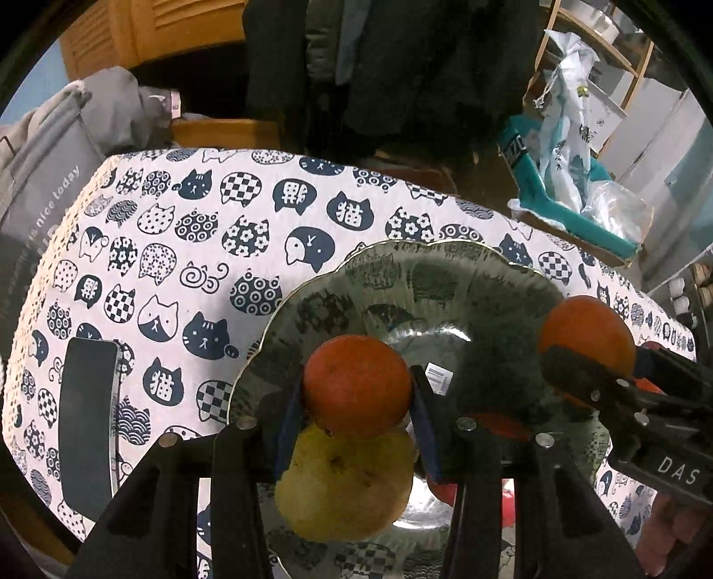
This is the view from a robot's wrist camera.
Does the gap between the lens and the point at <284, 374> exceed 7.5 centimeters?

Yes.

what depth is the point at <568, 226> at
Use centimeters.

33.2

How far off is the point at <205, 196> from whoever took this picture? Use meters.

0.211

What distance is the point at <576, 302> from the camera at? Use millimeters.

108

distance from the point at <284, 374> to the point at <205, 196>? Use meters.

0.174

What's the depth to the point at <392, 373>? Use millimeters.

99

